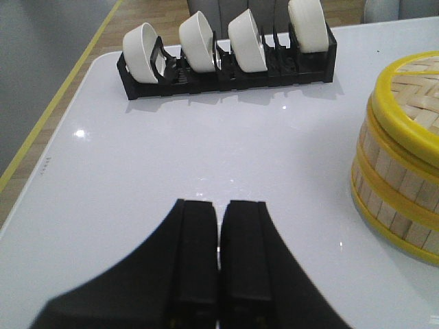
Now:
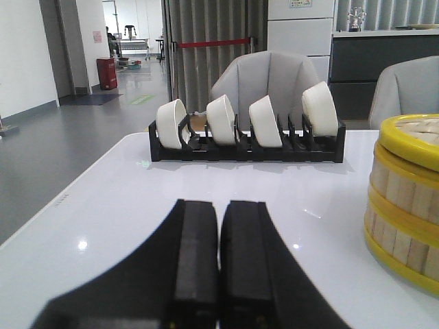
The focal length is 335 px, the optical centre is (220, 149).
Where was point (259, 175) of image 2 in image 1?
[245, 110]
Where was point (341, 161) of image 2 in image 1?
[331, 80]
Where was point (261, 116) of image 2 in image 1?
[242, 39]
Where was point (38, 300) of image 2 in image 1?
[50, 296]
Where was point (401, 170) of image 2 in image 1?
[393, 152]
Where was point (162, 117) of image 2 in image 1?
[130, 49]
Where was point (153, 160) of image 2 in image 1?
[129, 98]
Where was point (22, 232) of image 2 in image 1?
[15, 214]
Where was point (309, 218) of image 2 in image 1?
[296, 167]
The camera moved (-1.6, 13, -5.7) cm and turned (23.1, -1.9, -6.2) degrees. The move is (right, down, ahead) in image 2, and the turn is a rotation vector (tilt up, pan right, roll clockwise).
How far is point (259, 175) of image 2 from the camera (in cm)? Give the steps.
Same point in image 1: (245, 110)
Lens distortion: small
Without the rotation = (245, 110) rotated by (-23.1, 1.9, 6.2) degrees = (254, 252)
Disparity in y = 252 - 175 = 77 px
Pixels from centre = 252 - 149 = 103 px
Depth = (focal length * move down - pixels from centre * move ahead) / disparity = (335 * 13 - 103 * (-5.7)) / 77 = (4355 - (-587.1)) / 77 = 4942.1 / 77 = 64.2 cm
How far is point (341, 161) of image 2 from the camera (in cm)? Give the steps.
Same point in image 1: (331, 80)
Lens distortion: small
Without the rotation = (331, 80) rotated by (-23.1, 1.9, 6.2) degrees = (344, 230)
Disparity in y = 230 - 161 = 69 px
Pixels from centre = 230 - 149 = 81 px
Depth = (focal length * move down - pixels from centre * move ahead) / disparity = (335 * 13 - 81 * (-5.7)) / 69 = (4355 - (-461.7)) / 69 = 4816.7 / 69 = 69.8 cm
